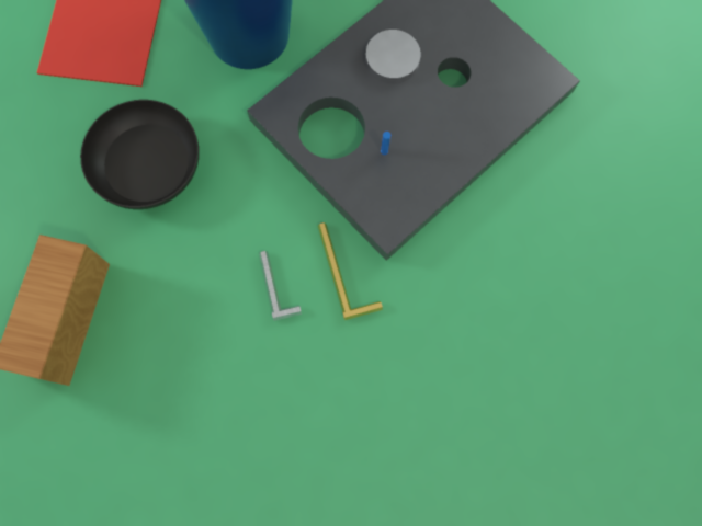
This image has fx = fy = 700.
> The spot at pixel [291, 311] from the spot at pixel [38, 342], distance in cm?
16.5 cm
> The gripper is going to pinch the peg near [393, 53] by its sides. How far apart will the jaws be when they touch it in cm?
4.1 cm
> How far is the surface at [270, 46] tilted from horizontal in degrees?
83°
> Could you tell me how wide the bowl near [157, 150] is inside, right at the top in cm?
8.3 cm
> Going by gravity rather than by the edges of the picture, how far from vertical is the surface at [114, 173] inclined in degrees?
90°
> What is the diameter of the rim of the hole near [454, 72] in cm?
2.6 cm
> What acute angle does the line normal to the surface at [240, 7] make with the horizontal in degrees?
7°
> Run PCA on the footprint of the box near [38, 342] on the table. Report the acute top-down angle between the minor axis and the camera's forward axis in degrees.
77°
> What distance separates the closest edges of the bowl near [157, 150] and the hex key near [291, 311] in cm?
7.1 cm
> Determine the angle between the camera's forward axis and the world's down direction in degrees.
15°
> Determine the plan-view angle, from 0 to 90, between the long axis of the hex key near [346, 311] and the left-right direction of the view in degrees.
74°
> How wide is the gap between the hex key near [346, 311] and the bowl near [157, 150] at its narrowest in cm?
9.7 cm
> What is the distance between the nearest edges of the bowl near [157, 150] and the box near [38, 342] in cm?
3.8 cm
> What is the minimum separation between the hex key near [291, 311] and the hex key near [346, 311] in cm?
2.8 cm
